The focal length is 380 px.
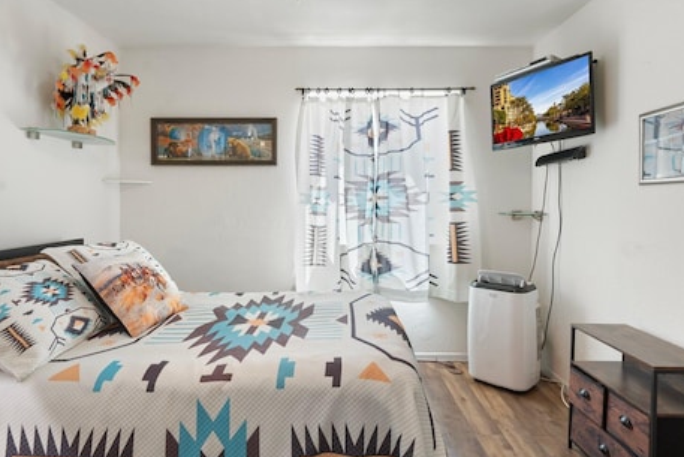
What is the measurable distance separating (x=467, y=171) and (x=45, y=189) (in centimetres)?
298

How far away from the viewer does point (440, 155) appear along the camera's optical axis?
3088 millimetres

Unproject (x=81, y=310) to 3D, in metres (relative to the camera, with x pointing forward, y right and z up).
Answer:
(1.63, -1.13, -0.35)

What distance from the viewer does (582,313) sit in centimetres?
254

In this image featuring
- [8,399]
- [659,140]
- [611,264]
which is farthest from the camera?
[611,264]

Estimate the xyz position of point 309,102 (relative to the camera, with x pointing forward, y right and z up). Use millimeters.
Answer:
(3067, -273, 1039)

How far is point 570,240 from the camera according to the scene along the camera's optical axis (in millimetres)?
2659

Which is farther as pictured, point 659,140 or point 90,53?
point 90,53

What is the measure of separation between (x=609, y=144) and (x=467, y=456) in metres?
1.95

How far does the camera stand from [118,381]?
51.4 inches

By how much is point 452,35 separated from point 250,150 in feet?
5.96

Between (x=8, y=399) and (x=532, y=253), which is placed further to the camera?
(x=532, y=253)

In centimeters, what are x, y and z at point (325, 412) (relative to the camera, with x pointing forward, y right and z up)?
(130, -6, -61)

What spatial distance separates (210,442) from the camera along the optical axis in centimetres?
127

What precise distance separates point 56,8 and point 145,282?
194 cm

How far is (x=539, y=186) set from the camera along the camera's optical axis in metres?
3.02

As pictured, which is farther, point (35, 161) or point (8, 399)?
point (35, 161)

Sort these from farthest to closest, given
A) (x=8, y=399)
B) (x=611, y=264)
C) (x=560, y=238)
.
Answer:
1. (x=560, y=238)
2. (x=611, y=264)
3. (x=8, y=399)

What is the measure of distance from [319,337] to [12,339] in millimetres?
1122

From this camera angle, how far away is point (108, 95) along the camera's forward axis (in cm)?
235

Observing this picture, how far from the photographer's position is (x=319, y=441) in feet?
4.21

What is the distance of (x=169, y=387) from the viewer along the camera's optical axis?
130 centimetres

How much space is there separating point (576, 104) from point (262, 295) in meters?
2.20
